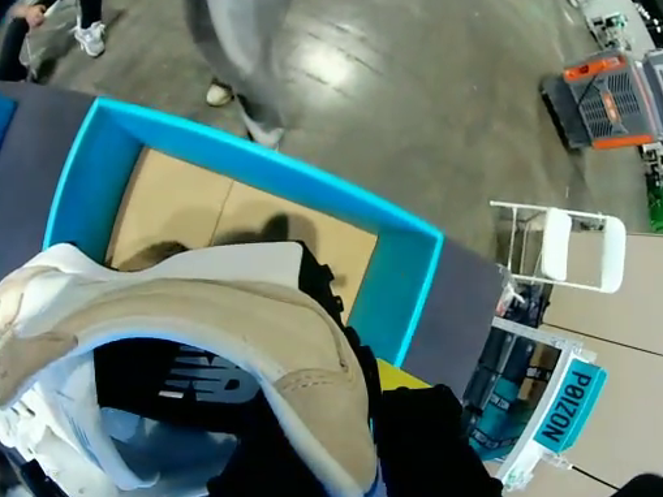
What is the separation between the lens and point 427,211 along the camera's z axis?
1.346 m

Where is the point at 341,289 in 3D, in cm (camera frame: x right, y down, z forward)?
(1.4, 5.6, 37.4)

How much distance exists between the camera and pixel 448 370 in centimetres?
45.1

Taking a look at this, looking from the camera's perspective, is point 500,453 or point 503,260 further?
point 503,260

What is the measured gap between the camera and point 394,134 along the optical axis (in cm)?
126.3

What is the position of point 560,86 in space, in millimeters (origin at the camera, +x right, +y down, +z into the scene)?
(1994, -1516, 1475)

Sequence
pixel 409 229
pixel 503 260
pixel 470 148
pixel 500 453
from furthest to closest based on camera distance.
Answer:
pixel 503 260 > pixel 470 148 > pixel 500 453 > pixel 409 229

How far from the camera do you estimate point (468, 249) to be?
44.8cm

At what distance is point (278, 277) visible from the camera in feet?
0.381

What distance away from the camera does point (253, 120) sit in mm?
859

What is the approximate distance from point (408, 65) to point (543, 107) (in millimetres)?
1596

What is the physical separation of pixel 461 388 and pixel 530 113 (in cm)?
231.6

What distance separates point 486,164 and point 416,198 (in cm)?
63.0

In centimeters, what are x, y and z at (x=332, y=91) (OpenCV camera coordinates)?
(-0.9, -74.6, 115.4)

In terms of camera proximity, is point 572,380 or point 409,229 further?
point 572,380

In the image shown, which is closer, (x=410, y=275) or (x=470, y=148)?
(x=410, y=275)

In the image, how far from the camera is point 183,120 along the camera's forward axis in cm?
18.4

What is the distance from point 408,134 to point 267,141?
2.381 feet

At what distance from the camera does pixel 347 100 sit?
117.9 centimetres

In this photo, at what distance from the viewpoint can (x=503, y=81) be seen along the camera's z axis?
1526 mm

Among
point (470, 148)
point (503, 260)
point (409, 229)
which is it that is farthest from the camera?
point (503, 260)

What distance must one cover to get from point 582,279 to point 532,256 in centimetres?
49.1

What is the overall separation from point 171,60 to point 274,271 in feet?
4.638
